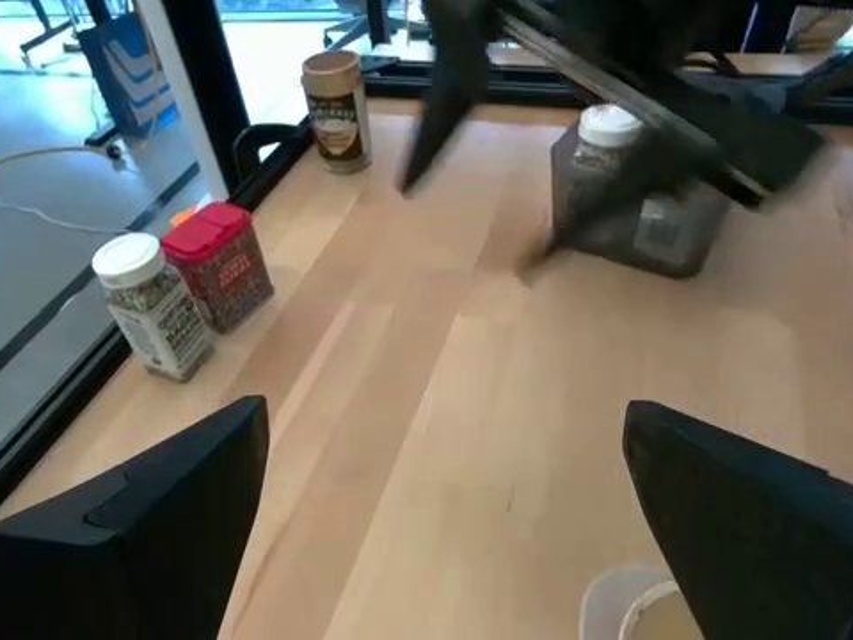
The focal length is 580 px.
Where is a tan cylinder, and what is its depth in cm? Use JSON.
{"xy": [333, 82], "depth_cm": 55.7}
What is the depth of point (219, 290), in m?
0.447
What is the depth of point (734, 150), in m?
0.192
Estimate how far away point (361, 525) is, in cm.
34.2
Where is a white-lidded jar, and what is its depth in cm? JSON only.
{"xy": [151, 304], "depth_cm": 38.8}
